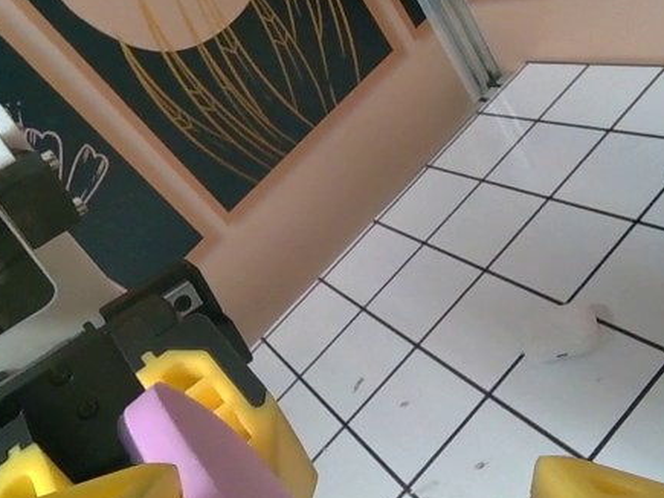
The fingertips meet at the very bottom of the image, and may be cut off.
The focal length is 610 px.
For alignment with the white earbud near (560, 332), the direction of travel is right.
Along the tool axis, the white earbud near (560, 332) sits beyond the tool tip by 34 cm.
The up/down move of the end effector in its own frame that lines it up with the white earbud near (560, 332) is 18 cm down.
